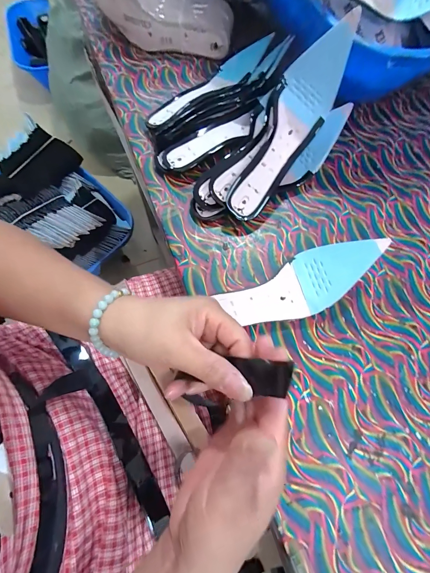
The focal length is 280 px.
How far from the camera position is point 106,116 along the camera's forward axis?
1.08 m

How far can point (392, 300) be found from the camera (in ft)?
1.17

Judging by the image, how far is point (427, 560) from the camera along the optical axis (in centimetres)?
25.7

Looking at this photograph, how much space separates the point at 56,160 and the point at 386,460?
1235mm

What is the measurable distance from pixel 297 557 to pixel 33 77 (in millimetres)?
1941

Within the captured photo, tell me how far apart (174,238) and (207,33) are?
15.53 inches

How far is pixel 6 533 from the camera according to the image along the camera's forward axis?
0.598ft

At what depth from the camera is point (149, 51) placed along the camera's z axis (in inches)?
20.96

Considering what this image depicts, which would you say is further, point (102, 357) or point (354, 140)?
point (354, 140)

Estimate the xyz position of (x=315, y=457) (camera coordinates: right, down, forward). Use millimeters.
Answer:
(104, 177, 286)

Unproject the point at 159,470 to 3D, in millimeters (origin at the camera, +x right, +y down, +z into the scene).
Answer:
(-70, 233, 353)

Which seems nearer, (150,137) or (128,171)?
(150,137)

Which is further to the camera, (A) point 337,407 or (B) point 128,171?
(B) point 128,171

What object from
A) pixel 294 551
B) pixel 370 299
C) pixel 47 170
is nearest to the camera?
pixel 294 551

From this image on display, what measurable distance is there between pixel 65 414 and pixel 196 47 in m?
0.64

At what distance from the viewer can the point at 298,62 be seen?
354 mm

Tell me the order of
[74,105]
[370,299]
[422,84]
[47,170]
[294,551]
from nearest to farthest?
[294,551] < [370,299] < [422,84] < [47,170] < [74,105]

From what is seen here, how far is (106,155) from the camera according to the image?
124.8 centimetres

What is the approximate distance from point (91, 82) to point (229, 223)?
3.228ft

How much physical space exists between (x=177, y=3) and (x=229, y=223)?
42.1cm

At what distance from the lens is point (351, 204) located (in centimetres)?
41.1

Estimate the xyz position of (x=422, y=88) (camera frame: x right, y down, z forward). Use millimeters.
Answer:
(389, -372, 520)

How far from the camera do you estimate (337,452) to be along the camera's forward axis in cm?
28.9
